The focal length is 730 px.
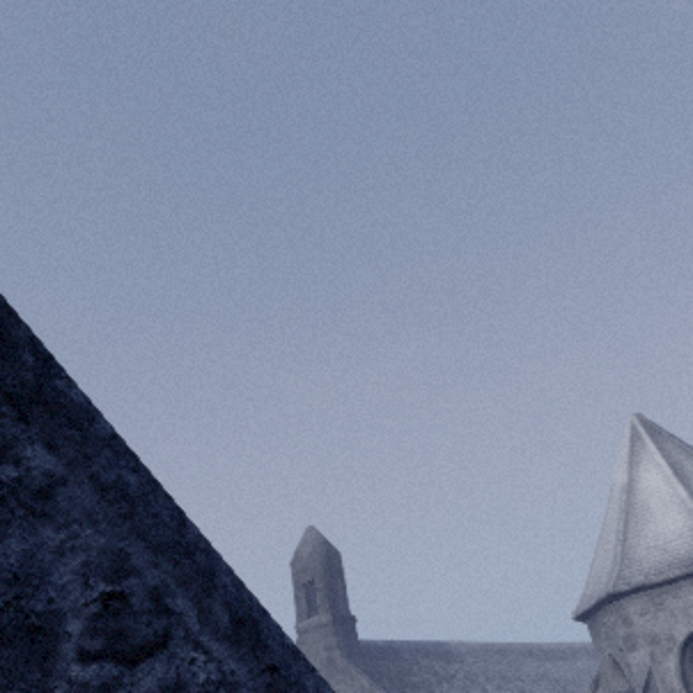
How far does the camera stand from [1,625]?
1857mm

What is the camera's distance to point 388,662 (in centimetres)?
2906

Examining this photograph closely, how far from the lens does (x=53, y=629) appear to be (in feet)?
6.39

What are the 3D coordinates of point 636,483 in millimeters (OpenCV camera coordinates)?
(7684, 3475, 20433)

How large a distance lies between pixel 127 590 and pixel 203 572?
0.32 meters

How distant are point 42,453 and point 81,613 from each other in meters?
0.44

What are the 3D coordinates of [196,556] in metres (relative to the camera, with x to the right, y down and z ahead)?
(-0.49, 0.65, 2.44)

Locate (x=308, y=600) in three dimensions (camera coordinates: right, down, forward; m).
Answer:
(-1.51, 9.31, 29.00)

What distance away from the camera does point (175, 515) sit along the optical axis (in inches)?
97.3

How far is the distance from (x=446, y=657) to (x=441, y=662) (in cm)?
89

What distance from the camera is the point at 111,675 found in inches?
79.3

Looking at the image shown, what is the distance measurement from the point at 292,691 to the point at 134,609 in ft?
2.06

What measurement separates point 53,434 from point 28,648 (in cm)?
56

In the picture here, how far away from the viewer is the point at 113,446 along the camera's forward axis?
2.39m

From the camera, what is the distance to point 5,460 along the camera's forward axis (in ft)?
6.65

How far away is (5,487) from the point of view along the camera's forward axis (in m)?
2.00

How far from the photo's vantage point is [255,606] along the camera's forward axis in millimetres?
2567
